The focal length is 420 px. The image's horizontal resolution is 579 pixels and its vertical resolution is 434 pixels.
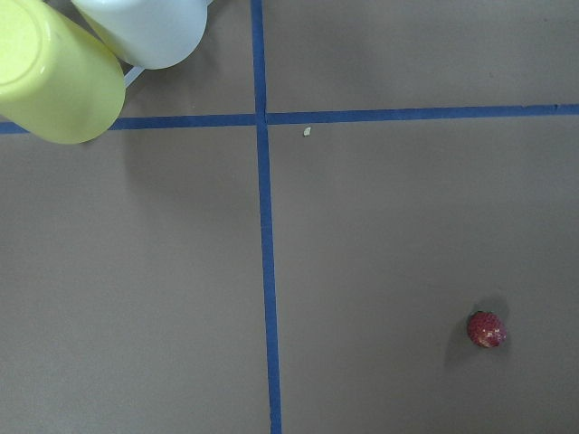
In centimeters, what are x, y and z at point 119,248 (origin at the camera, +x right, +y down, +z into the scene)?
(-14.4, 2.4, 35.8)

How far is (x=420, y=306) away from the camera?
0.375 meters

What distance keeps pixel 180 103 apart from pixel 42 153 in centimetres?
12.2

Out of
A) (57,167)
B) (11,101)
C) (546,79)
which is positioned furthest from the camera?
(546,79)

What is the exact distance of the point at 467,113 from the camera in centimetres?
37.3

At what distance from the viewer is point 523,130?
0.377m

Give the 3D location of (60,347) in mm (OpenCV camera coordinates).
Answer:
(-195, 109, 356)

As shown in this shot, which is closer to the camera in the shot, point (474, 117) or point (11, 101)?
point (11, 101)

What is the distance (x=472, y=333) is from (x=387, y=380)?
0.277 feet

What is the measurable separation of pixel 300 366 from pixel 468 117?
266mm

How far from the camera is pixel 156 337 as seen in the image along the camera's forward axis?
1.185 ft

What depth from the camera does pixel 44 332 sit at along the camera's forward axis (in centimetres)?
35.5

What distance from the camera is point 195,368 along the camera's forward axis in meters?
0.364

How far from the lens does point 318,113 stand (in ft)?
1.200

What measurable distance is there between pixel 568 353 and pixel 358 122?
0.938 ft

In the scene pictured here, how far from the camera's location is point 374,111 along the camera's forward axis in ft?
1.209

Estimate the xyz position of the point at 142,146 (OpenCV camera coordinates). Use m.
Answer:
(-0.125, -0.062, 0.357)

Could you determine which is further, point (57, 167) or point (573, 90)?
point (573, 90)

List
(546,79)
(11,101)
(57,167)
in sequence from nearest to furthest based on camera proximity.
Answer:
(11,101), (57,167), (546,79)

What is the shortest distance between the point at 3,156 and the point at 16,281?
4.14 inches

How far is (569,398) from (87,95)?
465 mm

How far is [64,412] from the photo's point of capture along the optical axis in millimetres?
358

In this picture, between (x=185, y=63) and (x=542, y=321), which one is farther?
(x=542, y=321)
